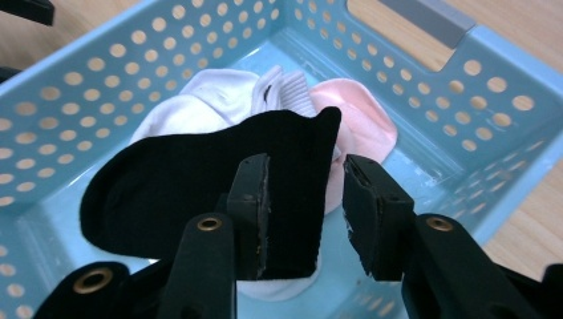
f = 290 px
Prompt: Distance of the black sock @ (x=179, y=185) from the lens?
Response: 186 millimeters

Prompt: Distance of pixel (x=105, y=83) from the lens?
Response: 183 millimeters

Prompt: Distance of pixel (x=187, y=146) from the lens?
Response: 191 millimeters

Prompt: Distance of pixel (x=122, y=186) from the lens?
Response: 192 millimeters

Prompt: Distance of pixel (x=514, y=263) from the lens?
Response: 180 millimeters

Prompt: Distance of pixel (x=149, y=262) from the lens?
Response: 190 millimeters

